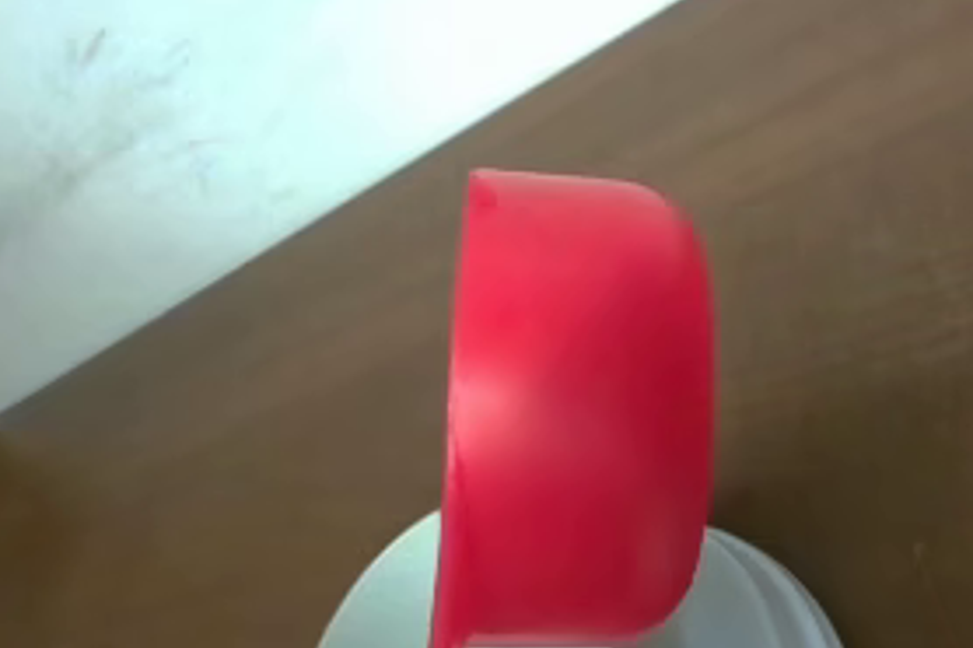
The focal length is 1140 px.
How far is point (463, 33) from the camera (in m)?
0.59
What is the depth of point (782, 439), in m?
0.37
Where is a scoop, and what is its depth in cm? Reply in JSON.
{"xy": [575, 509], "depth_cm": 10.5}
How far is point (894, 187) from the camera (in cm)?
38.8
